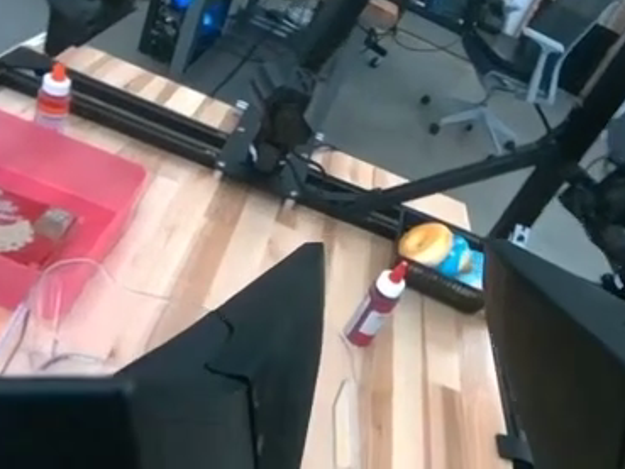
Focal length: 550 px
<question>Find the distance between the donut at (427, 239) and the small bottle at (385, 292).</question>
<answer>Around 16.1 centimetres.</answer>
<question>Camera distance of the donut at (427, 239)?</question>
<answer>Approximately 73.1 centimetres.</answer>
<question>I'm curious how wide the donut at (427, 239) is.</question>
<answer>6.3 centimetres wide.</answer>
